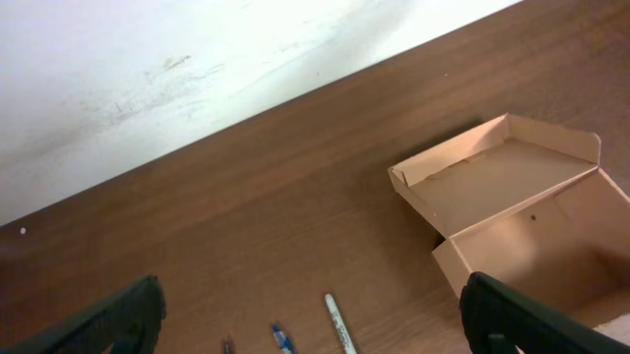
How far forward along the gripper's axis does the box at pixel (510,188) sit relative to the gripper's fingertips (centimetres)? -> Around 26.6 cm.
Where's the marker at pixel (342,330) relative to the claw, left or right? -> Right.
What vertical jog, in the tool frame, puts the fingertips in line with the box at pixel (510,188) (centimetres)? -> Down: 10.7 cm.
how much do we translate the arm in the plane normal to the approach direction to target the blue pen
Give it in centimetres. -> Left: 5.0 cm and down: 31.4 cm.
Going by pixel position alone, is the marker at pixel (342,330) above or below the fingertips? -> Below.
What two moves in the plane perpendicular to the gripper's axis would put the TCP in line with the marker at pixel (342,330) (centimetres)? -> Right: 3.5 cm and down: 30.0 cm.
